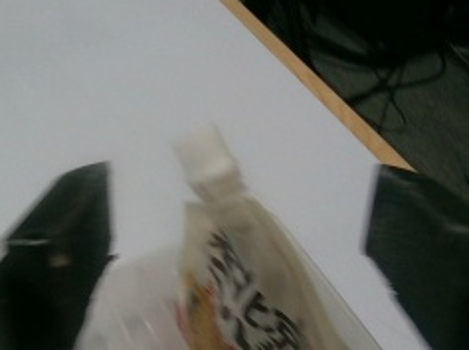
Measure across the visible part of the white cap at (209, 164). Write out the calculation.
True size ≈ 1.7 cm
Opposite edges: (184, 174), (230, 156)
Apparent size = √((230 - 184)² + (174 - 156)²) = 49 px
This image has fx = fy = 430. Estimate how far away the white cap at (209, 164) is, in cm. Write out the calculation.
Distance from the camera = focal length × true size / apparent size = 430 × 1.7 / 49 = 14.9 cm
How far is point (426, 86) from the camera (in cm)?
157.8
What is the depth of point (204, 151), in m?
0.146
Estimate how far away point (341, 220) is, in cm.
34.1
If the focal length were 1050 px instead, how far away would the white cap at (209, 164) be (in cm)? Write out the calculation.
Distance from the camera = focal length × true size / apparent size = 1050 × 1.7 / 49 = 36.4 cm
